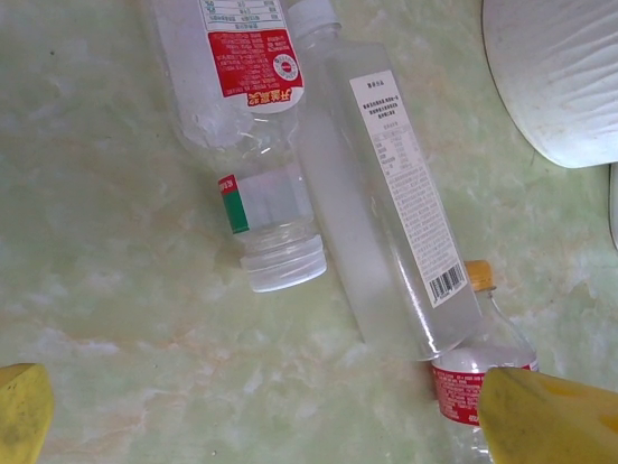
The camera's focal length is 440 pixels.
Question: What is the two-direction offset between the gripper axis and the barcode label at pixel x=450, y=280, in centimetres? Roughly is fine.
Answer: 10cm right; 7cm down.

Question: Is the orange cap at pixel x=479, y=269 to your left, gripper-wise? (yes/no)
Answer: No.

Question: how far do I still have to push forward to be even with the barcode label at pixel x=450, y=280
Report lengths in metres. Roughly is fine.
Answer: 0.12m.

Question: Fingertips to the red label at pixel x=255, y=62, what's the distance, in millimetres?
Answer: 139mm.

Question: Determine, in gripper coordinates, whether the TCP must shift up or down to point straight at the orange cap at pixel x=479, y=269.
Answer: Down.

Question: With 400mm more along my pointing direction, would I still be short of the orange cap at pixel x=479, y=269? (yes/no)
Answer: No.

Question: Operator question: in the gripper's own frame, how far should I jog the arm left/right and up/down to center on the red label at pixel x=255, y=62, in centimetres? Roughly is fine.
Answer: 1cm left; 4cm up.

